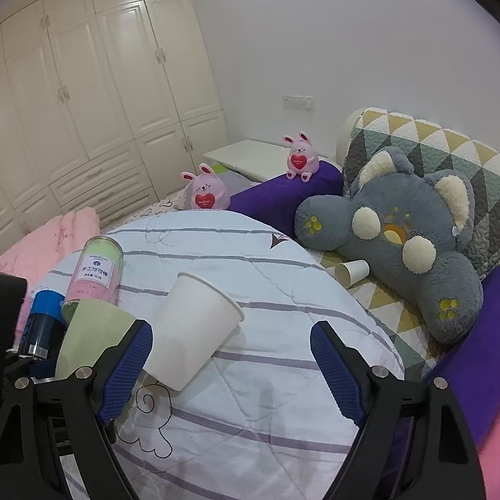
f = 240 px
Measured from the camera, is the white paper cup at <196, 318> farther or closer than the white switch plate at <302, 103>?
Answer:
closer
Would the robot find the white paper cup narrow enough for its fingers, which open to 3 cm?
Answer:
no
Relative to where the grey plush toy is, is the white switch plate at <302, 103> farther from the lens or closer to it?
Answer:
farther
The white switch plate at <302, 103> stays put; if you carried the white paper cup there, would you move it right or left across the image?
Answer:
right
